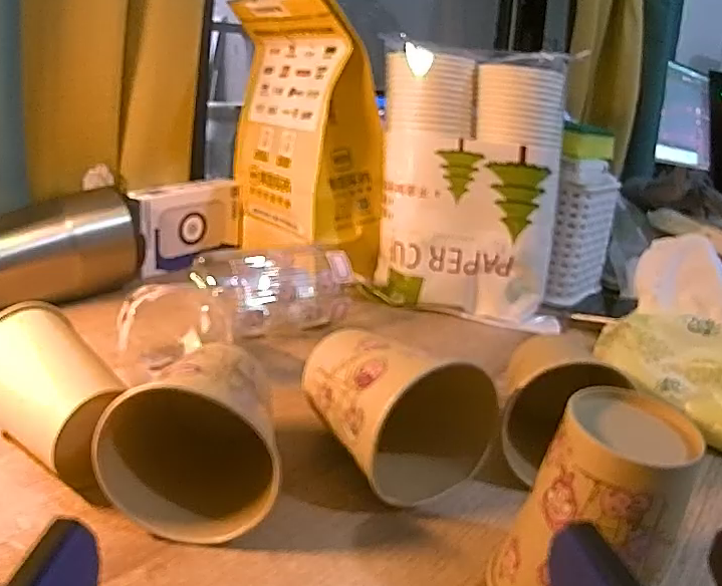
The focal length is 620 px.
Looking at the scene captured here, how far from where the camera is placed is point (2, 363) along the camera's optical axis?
257 mm

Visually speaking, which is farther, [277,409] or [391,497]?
[277,409]

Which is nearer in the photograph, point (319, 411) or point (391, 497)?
point (391, 497)

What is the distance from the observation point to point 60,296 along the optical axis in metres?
0.445

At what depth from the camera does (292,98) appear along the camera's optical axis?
0.523 m

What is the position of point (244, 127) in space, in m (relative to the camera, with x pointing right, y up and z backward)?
(-0.111, 0.164, -0.584)

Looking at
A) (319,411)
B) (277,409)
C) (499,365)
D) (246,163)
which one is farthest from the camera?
(246,163)

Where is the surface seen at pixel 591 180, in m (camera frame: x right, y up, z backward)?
(0.201, 0.102, -0.507)

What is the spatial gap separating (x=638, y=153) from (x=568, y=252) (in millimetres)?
800

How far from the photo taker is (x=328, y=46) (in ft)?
1.624

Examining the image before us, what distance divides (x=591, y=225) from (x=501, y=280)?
0.119m

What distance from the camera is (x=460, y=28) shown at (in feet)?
4.481

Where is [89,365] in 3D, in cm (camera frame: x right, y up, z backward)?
(-12.4, -3.1, -26.1)

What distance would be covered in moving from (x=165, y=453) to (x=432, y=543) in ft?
0.421

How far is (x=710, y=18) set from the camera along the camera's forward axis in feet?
5.998

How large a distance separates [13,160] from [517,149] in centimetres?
39.6

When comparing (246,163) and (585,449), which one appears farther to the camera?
(246,163)

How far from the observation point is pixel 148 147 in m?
0.533

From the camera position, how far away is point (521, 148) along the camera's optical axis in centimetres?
45.7

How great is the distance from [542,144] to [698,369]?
0.207m

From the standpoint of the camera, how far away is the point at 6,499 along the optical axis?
0.238 m

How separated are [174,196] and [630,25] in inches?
41.60

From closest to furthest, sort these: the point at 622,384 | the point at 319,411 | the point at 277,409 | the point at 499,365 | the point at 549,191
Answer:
the point at 622,384, the point at 319,411, the point at 277,409, the point at 499,365, the point at 549,191
